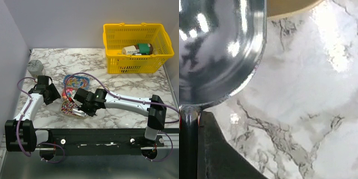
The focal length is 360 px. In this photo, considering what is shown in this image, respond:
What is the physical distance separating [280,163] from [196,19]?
0.21 metres

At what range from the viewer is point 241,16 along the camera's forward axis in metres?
0.12

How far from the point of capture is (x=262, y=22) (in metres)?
0.13

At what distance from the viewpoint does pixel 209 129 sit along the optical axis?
0.12m

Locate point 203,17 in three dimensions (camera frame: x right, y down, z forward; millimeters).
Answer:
(-23, -25, 122)

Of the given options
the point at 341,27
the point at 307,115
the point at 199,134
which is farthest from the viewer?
the point at 307,115

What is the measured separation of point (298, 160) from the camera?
12.17 inches

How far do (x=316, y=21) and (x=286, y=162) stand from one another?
0.12 metres

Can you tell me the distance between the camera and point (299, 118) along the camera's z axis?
0.29m

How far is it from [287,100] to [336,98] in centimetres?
3.7

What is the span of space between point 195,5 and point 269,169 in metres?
0.21

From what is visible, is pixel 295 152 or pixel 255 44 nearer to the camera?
pixel 255 44

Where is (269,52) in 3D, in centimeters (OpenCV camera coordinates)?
(0.0, -2.6, 25.2)

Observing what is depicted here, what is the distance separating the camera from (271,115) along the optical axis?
28.1cm

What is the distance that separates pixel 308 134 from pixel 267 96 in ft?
0.16

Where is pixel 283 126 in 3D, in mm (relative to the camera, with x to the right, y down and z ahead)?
(10, 29, 288)

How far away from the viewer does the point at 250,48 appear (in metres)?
0.13

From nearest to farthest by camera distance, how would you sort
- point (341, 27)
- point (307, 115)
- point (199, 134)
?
point (199, 134) → point (341, 27) → point (307, 115)

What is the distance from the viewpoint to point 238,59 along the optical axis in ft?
0.42

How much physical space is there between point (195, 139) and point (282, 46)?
152mm

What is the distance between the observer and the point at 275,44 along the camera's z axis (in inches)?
9.83
